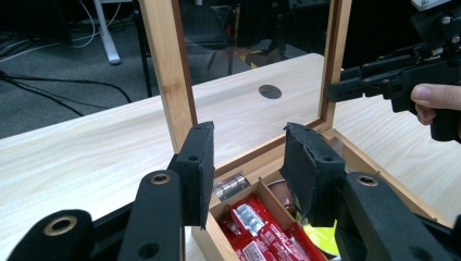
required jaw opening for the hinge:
0.7 inches
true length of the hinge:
1.4 inches
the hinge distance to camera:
10.0 inches
